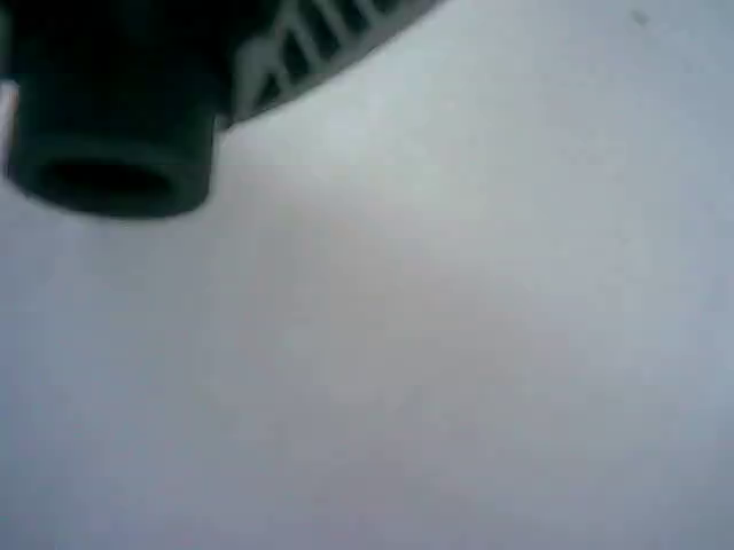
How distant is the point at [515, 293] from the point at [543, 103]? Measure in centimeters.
About 5.4 centimeters apart.
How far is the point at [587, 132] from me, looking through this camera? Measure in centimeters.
I'd say 14.2 centimeters.
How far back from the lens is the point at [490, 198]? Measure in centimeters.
It's 14.8 centimeters away.
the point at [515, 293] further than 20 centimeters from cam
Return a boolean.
false
